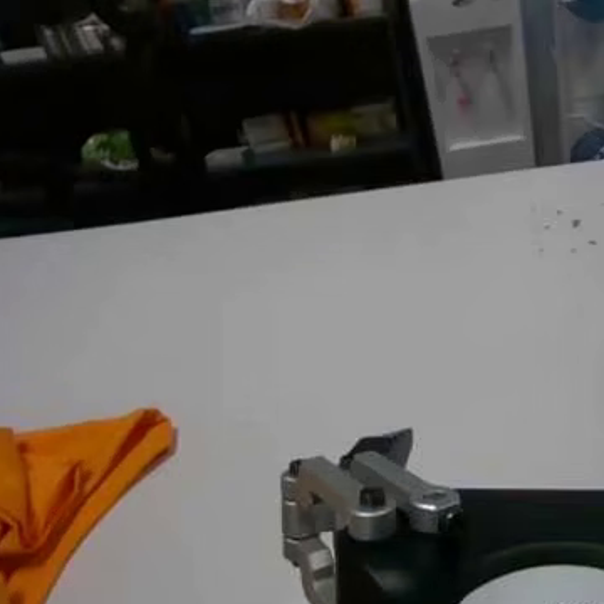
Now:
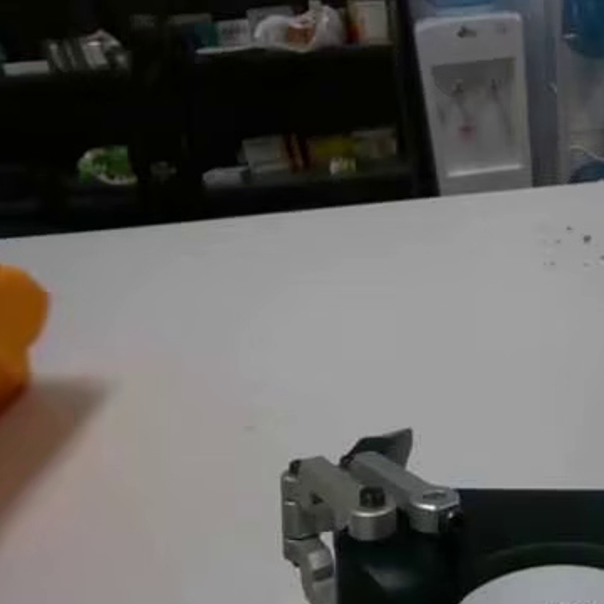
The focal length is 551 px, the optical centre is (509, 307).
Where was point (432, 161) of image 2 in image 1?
[432, 136]
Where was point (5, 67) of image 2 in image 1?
[3, 56]
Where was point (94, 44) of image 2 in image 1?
[88, 28]
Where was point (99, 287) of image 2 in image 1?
[105, 286]
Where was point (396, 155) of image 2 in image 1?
[396, 129]
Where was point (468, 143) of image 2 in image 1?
[468, 115]
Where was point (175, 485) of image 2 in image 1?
[182, 483]
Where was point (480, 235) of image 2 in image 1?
[472, 222]
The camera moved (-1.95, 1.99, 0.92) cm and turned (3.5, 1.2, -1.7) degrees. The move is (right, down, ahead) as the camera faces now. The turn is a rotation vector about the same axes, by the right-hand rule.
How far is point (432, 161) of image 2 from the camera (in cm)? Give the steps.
Same point in image 1: (432, 136)
Lens distortion: small
Corrected for the turn = (432, 136) rotated by (-3.5, -1.2, 1.7) degrees = (426, 169)
Disparity in y = 169 - 161 = 8 px, too small to triangulate
Estimated depth ~ 170.4 cm
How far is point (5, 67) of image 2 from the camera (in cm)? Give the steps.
Same point in image 1: (3, 56)
Lens distortion: small
Corrected for the turn = (3, 56) rotated by (-3.5, -1.2, 1.7) degrees = (2, 76)
Disparity in y = 76 - 67 = 9 px, too small to triangulate
Estimated depth ~ 162.1 cm
